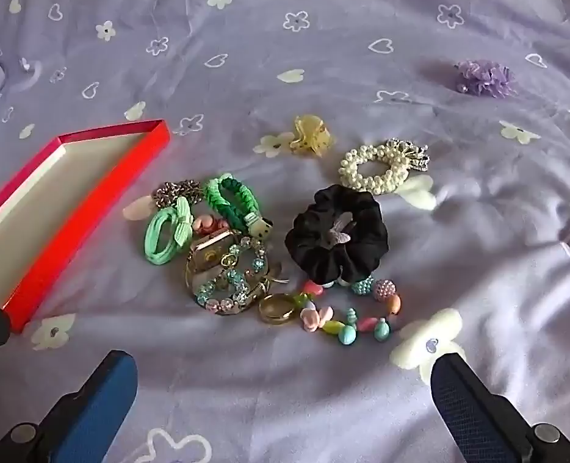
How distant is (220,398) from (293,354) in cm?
4.6

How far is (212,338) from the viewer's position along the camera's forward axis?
0.696 ft

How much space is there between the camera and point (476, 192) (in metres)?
0.282

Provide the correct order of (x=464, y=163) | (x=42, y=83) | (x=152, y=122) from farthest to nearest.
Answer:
1. (x=42, y=83)
2. (x=152, y=122)
3. (x=464, y=163)

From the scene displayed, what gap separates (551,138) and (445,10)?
0.990 ft

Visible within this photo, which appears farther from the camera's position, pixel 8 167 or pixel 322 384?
pixel 8 167

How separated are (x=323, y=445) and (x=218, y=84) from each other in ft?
1.543

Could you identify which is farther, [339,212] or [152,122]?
[152,122]

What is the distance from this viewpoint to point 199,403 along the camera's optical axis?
17.2cm

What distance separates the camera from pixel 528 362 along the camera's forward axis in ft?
0.543

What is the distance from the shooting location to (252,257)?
25.2 cm

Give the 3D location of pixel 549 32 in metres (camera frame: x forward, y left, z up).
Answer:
(0.422, -0.416, 0.320)

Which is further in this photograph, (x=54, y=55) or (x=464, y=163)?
(x=54, y=55)

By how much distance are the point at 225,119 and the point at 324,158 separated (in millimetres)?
157

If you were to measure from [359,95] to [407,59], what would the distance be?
12.8cm

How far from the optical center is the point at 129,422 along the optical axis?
0.170 m

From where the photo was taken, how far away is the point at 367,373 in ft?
0.569

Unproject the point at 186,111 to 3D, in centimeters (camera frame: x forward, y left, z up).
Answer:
(47.4, 13.1, 16.1)

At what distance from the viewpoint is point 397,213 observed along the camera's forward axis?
0.277 meters

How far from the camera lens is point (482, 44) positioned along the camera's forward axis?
1.534 feet

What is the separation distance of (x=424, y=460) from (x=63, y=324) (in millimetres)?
246

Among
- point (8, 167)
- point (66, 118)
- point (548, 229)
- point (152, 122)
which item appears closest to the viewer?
point (548, 229)

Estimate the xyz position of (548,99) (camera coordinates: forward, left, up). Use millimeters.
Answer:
(378, -340, 176)
